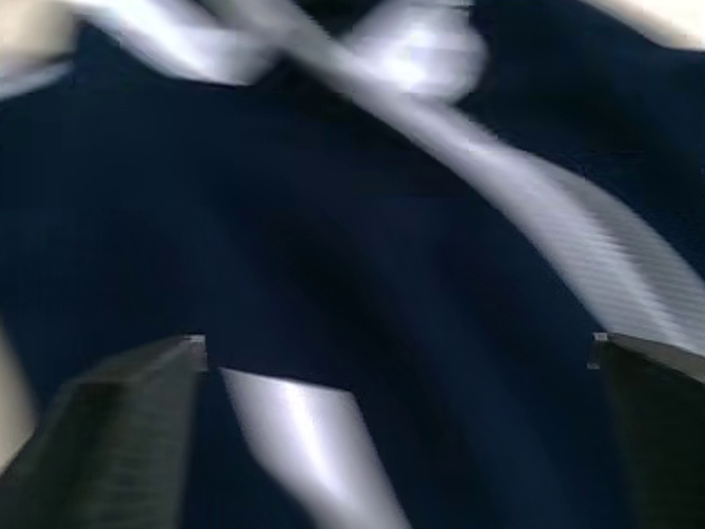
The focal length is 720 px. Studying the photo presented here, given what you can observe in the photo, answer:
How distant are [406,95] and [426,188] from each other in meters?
0.059

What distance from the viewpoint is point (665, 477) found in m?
0.080

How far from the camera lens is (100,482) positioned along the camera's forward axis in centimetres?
6.3

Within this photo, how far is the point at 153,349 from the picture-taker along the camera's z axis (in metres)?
0.094

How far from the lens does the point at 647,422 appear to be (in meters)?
0.086

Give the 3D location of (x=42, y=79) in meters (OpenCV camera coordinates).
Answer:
(-0.107, -0.064, 0.247)

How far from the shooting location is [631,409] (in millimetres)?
91

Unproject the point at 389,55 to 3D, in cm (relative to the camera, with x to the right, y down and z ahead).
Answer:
(1.5, -8.2, 28.7)

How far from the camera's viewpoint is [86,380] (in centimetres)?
7.6

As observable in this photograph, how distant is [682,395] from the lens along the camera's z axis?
7.6cm

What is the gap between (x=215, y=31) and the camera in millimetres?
279

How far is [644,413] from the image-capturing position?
0.087m

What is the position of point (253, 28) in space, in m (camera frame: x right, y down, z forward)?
(-0.039, -0.093, 0.284)

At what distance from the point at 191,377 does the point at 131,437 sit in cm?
2.8
